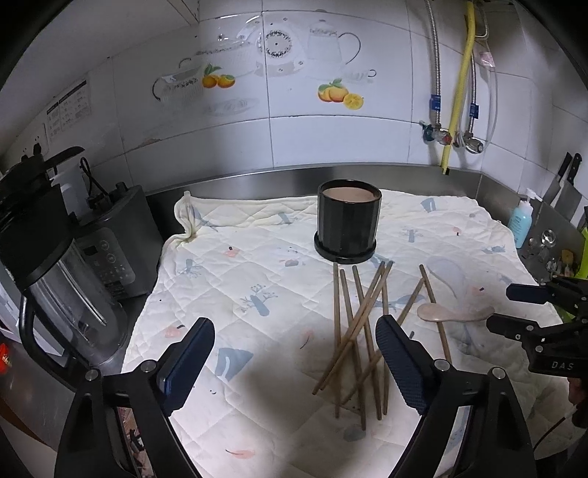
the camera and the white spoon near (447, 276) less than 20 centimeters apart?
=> no
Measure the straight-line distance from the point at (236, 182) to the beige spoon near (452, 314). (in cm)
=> 44.9 centimeters
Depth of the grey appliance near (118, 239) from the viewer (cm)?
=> 26.2 centimeters
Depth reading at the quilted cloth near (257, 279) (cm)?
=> 34.9 centimeters
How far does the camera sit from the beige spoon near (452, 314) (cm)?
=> 26.2 centimeters
